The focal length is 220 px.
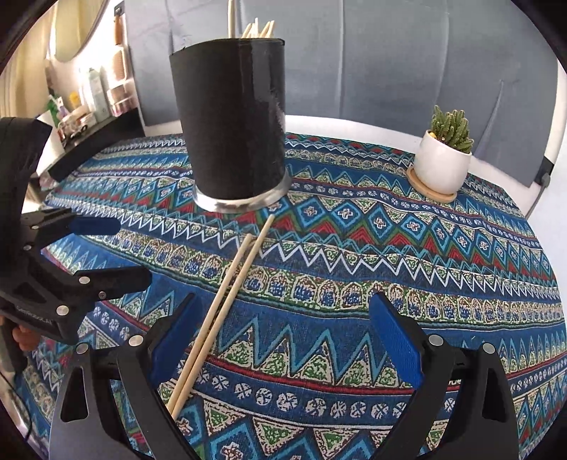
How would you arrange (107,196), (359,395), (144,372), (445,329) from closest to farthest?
(144,372) → (359,395) → (445,329) → (107,196)

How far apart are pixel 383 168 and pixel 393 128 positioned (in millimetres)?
190

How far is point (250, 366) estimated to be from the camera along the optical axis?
117 mm

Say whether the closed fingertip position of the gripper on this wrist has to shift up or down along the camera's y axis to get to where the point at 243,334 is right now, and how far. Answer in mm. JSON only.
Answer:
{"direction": "down", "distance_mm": 29}

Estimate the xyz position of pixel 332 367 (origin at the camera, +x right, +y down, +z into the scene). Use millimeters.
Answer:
(31, 81, 115)

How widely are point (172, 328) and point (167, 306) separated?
78 mm

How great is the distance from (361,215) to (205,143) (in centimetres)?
16.2

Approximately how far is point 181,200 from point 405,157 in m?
0.336

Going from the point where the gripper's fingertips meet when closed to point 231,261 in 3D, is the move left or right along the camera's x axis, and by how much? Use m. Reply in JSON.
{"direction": "left", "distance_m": 0.043}

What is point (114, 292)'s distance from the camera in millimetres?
95

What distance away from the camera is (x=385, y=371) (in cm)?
10.9

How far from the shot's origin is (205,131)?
16.1cm

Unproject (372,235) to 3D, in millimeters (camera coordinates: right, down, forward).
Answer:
(83, 0, 191)

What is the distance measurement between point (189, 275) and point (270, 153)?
131 millimetres

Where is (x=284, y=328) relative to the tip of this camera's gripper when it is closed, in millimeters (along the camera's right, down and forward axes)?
(0, 25, 6)

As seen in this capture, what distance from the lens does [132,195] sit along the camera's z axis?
0.248m

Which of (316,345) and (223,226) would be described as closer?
(316,345)

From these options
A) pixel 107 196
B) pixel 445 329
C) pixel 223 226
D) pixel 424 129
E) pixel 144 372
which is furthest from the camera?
pixel 424 129

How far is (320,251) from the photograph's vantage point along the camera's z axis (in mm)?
177

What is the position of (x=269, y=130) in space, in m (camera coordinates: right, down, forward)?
(-0.012, -0.094, 0.179)

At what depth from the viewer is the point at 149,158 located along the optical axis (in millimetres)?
330

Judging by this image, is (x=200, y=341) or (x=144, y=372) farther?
(x=200, y=341)

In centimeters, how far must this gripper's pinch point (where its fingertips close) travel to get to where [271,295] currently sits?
2.6

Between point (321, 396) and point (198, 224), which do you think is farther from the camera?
point (198, 224)

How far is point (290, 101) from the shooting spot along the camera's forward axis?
40.1cm

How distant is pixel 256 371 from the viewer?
115 millimetres

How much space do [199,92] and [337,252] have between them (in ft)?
0.565
